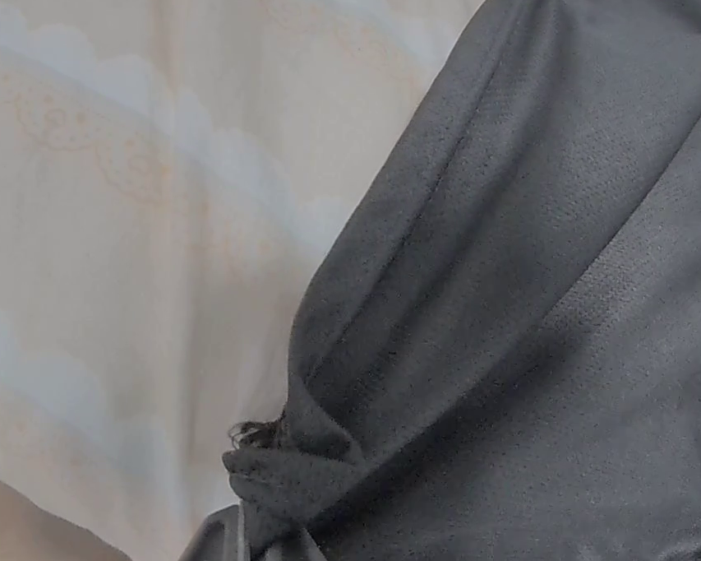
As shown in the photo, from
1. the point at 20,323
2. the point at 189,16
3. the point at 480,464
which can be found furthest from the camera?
the point at 480,464

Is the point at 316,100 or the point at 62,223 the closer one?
the point at 62,223

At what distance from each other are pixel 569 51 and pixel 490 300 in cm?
10.2

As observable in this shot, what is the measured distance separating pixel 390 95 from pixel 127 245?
84 millimetres

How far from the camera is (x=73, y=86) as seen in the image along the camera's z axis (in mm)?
94

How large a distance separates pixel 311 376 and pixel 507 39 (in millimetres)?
128

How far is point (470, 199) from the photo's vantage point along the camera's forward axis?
124mm

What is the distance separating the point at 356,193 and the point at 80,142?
7.3 centimetres

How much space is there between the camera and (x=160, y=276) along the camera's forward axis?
0.094m

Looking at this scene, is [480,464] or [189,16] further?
[480,464]

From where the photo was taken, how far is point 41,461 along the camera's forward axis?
3.35 inches

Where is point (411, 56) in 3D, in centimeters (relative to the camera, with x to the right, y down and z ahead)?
(2.1, -6.9, 12.7)

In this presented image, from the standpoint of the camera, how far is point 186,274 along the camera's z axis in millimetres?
96

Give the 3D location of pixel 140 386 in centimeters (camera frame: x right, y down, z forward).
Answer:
(-4.8, 2.5, 9.0)

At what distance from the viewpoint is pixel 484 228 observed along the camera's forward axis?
0.126 meters

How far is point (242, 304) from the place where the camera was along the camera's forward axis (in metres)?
0.099

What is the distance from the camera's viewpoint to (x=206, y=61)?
0.342ft

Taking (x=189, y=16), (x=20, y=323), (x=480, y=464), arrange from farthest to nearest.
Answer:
1. (x=480, y=464)
2. (x=189, y=16)
3. (x=20, y=323)

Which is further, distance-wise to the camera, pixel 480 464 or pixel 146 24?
pixel 480 464

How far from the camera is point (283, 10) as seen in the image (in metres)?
0.116

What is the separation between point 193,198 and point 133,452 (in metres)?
0.064

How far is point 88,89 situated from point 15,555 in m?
0.589

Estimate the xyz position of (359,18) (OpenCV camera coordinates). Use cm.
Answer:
(0.6, -8.2, 12.4)
